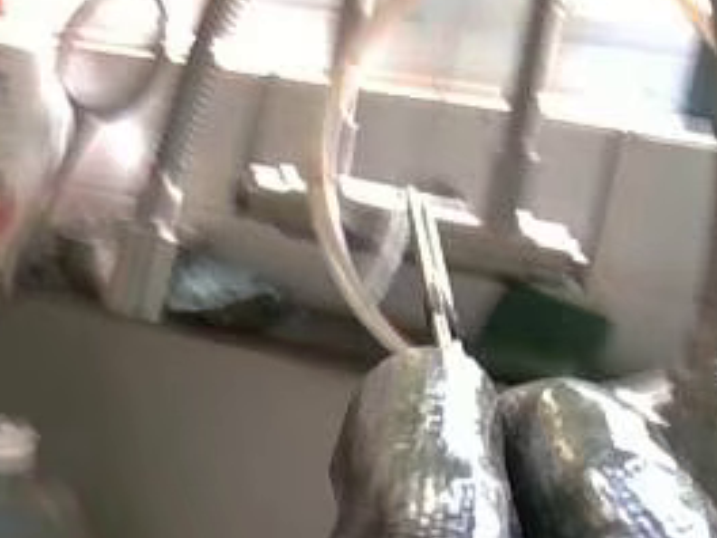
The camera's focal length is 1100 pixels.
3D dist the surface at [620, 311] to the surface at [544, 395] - 483 mm
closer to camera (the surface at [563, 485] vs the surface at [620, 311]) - the surface at [563, 485]
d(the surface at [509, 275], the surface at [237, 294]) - 145 mm
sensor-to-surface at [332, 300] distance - 592 mm
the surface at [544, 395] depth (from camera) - 86 mm
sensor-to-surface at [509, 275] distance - 549 mm
